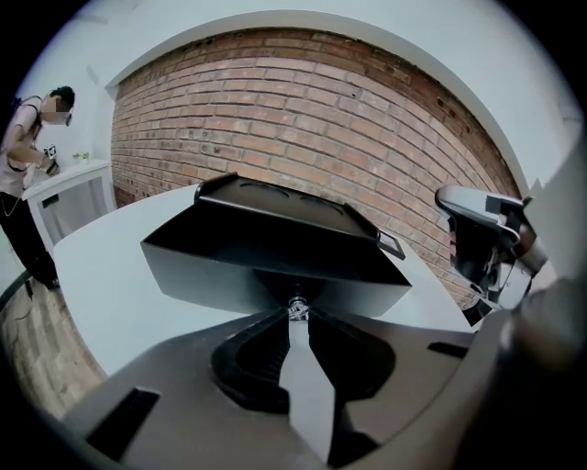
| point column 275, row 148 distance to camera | 47.0 cm |
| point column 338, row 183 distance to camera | 49.5 cm |
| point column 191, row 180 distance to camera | 57.4 cm |
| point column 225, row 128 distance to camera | 44.9 cm |
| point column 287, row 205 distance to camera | 19.2 cm |
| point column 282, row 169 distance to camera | 50.3 cm |
